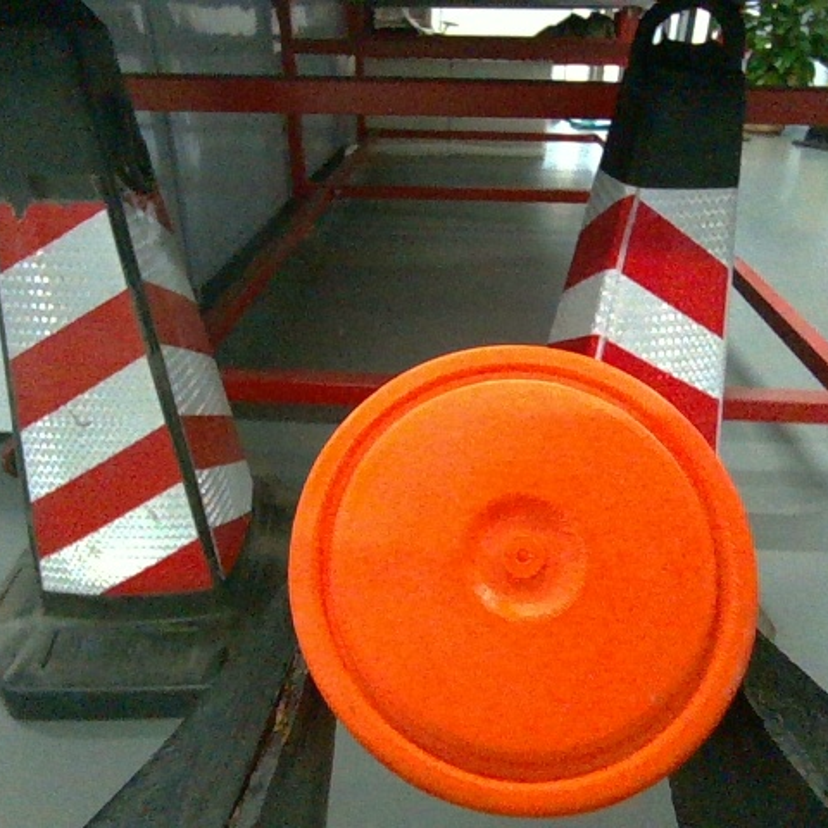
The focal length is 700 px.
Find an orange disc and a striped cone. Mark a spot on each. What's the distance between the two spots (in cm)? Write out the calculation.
Orange disc: pixel (525, 564), depth ≈ 6.8 cm
Striped cone: pixel (111, 621), depth ≈ 73.7 cm
Offset across the image ≈ 40.0 cm
Depth offset = 73.7 − 6.8 = 66.9 cm
Distance = √(offset across the image² + depth offset²) = √(40.0² + 66.9²) = 77.9 cm
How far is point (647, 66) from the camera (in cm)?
58.7
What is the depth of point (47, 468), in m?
0.66
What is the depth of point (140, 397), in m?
0.64
